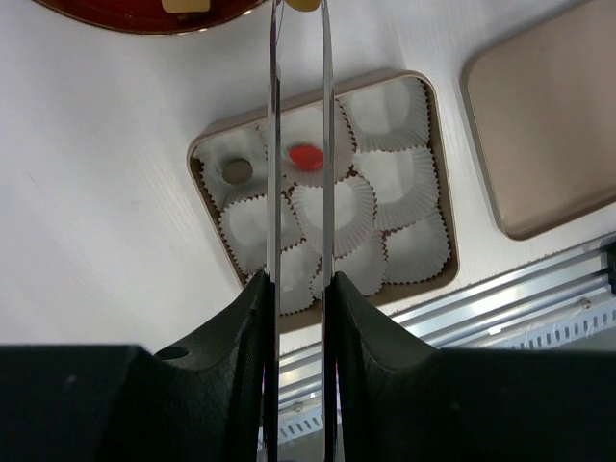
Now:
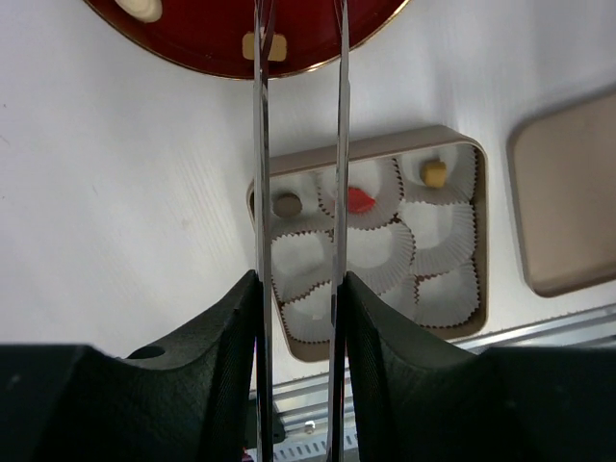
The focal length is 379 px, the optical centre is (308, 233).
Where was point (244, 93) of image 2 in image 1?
[173, 51]
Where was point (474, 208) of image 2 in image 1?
[432, 151]
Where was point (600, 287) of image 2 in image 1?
[573, 224]
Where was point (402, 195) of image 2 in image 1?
[355, 146]
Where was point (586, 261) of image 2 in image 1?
[557, 198]
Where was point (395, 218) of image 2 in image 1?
[351, 172]
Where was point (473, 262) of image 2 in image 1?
[439, 210]
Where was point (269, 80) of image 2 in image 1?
[199, 36]
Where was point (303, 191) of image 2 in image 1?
[252, 153]
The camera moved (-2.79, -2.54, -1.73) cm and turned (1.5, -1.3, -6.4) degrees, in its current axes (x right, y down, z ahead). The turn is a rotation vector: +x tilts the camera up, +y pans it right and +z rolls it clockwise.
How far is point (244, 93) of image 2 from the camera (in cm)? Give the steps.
Same point in image 1: (173, 51)
Lens distortion: small
Corrected for the turn = (173, 51) rotated by (-1.5, 1.3, 6.4) degrees = (204, 51)
Shift in y = 51 - 93 = -42 px
Pixels from centre = 51 - 233 = -182 px
Depth = (focal length · move down - pixels from centre · move ahead) / shift = (379 · (-2.54) - (-182) · (-1.73)) / (-42) = (-962.66 - 314.86) / (-42) = -1277.52 / (-42) = 30.4 cm
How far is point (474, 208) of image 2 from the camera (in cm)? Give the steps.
Same point in image 1: (432, 151)
Lens distortion: small
Corrected for the turn = (432, 151) rotated by (-1.5, 1.3, 6.4) degrees = (449, 176)
Shift in y = 176 - 208 = -32 px
Pixels from centre = 176 - 233 = -57 px
Depth = (focal length · move down - pixels from centre · move ahead) / shift = (379 · (-2.54) - (-57) · (-1.73)) / (-32) = (-962.66 - 98.61) / (-32) = -1061.27 / (-32) = 33.2 cm
